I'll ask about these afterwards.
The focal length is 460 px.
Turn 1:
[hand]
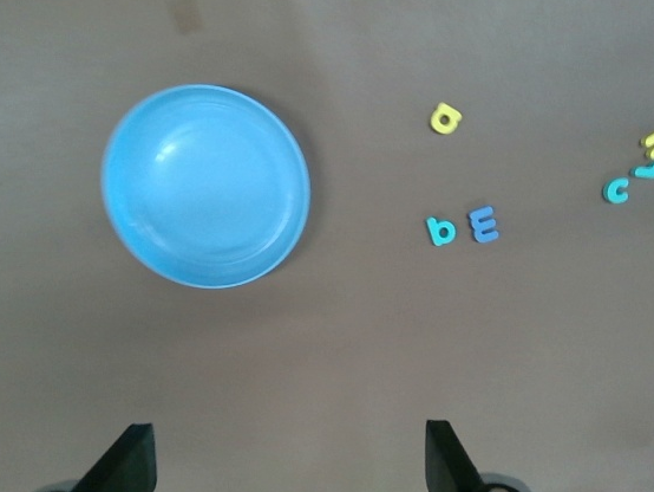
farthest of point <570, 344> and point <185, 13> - point <570, 344>
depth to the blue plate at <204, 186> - 0.460 meters
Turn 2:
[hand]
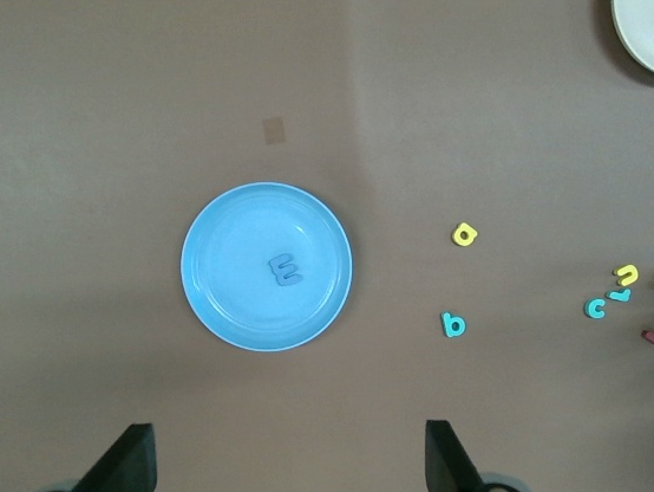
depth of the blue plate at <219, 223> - 0.536 meters
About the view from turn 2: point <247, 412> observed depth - 0.568 meters
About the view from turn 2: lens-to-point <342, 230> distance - 0.530 meters
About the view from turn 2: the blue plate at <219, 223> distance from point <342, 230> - 0.145 meters
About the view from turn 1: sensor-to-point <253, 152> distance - 0.451 meters
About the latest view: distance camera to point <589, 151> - 0.564 meters
